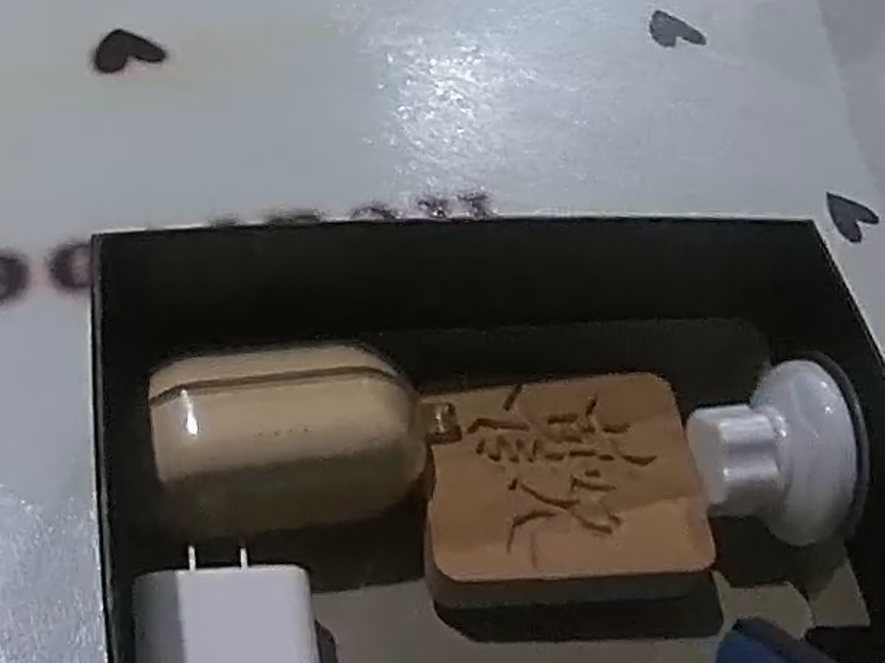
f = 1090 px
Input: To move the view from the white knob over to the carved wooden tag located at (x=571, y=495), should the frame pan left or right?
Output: left
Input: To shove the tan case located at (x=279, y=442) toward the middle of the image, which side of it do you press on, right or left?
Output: left
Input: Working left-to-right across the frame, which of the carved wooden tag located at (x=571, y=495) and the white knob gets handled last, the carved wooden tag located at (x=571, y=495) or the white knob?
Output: the white knob
